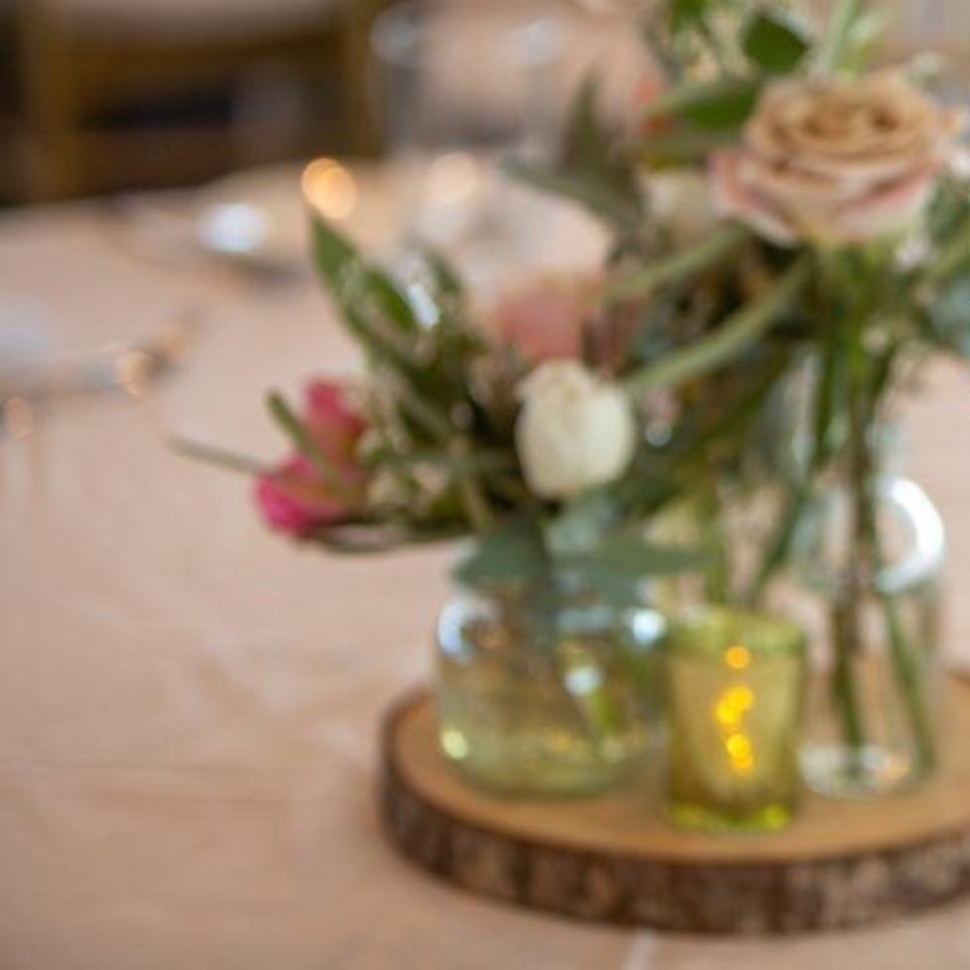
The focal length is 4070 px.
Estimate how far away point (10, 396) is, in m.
1.639
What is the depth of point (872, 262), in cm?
124.3
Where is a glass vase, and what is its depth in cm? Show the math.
Position in the image: (870, 636)
Endpoints: (866, 794), (877, 450)
Span in pixels = √((877 − 866)² + (794 − 450)²) = 344 px
Real span ≈ 10.8 cm
Distance = focal length × real span ÷ span in pixels = 4070 × 10.8 ÷ 344 = 127.8 cm
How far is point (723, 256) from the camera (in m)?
1.258
